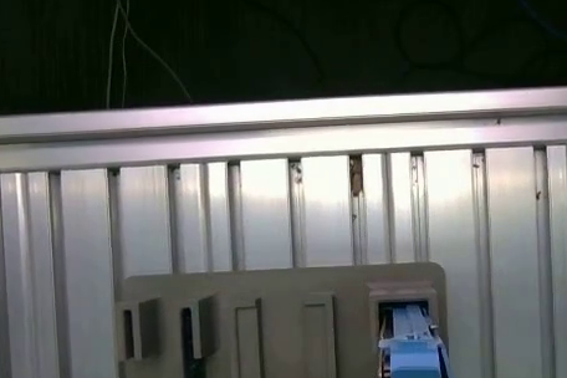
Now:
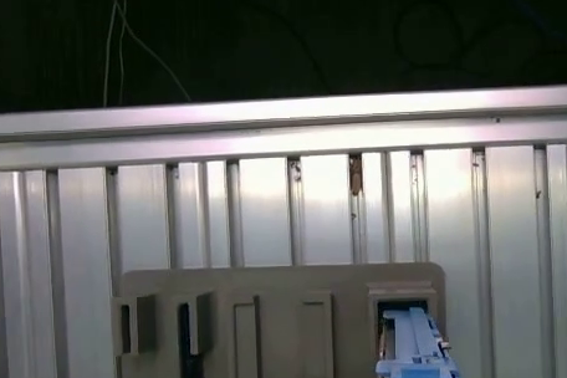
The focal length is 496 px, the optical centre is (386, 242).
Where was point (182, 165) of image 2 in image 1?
[183, 167]
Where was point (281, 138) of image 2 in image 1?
[282, 140]
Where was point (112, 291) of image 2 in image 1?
[114, 295]
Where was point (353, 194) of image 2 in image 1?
[354, 195]
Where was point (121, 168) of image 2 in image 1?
[123, 169]
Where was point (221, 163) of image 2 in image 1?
[223, 164]
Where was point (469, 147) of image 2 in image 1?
[469, 148]
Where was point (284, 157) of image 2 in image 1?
[285, 158]
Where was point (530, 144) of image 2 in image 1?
[530, 145]
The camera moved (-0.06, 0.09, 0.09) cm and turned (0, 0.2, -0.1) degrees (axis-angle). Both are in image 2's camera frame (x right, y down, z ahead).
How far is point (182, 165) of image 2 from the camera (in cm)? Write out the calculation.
In image 1: (183, 167)
Lens distortion: small
Corrected for the turn = (183, 167) rotated by (0, -0.2, 0.1) degrees = (181, 167)
Disparity in y = 167 − 165 = 2 px, too small to triangulate
Depth ≈ 32.0 cm
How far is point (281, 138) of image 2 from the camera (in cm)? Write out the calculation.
In image 1: (282, 140)
Lens distortion: small
Corrected for the turn = (282, 140) rotated by (0, -0.2, 0.1) degrees = (280, 140)
Disparity in y = 140 − 138 = 2 px, too small to triangulate
Depth ≈ 31.9 cm
